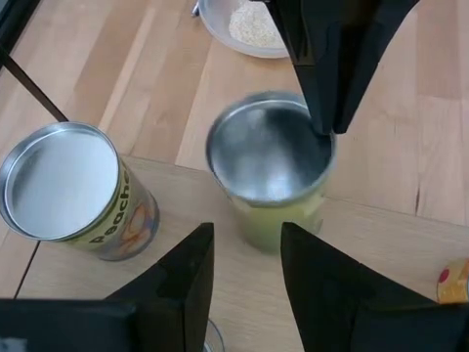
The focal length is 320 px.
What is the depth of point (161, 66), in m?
0.372
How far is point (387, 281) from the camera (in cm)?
6.6
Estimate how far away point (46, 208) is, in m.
0.168
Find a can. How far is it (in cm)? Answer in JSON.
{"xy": [75, 200], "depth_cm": 16.9}
